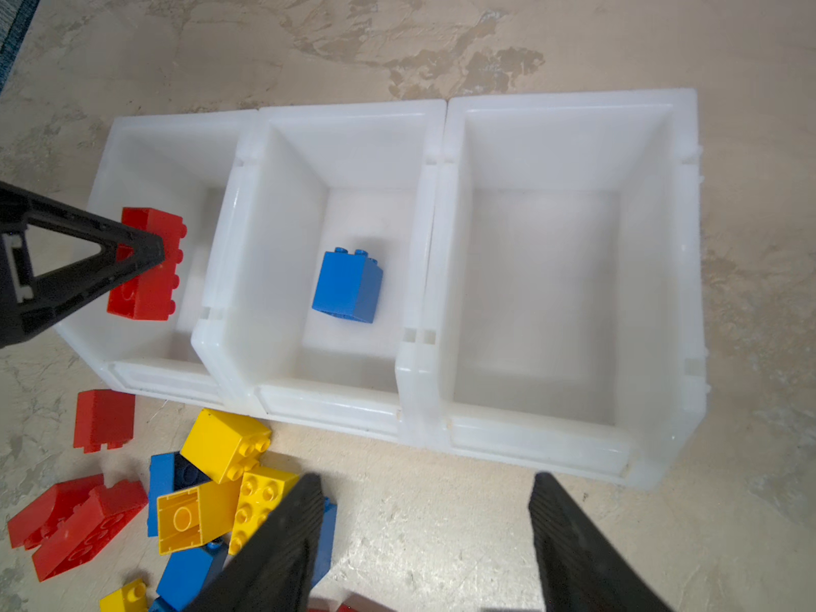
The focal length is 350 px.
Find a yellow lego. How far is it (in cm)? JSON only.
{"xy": [226, 442], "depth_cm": 23.0}
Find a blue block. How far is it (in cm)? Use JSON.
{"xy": [349, 283], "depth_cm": 22.8}
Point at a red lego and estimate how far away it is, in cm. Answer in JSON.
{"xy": [111, 506], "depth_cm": 24.6}
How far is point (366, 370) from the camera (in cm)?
24.8
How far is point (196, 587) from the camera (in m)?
0.23
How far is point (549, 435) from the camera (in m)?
0.18
